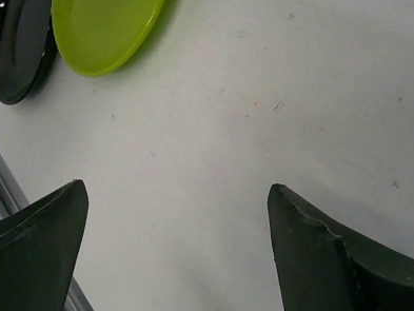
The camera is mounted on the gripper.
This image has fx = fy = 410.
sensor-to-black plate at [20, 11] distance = 412 mm
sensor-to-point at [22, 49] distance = 404 mm
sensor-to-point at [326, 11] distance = 191 mm
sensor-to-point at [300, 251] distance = 110 mm
